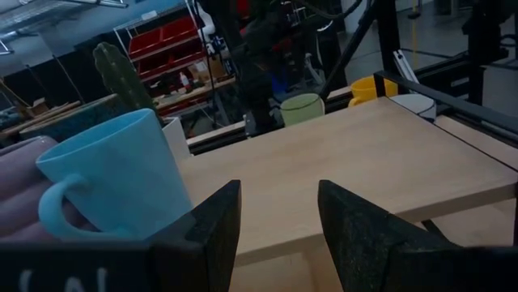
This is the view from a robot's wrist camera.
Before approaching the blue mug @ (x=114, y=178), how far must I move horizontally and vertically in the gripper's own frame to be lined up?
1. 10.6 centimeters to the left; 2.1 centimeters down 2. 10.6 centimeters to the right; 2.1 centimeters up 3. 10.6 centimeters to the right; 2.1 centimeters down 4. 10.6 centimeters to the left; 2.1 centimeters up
1
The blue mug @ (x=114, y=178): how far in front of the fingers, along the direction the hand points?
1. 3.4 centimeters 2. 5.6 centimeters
2
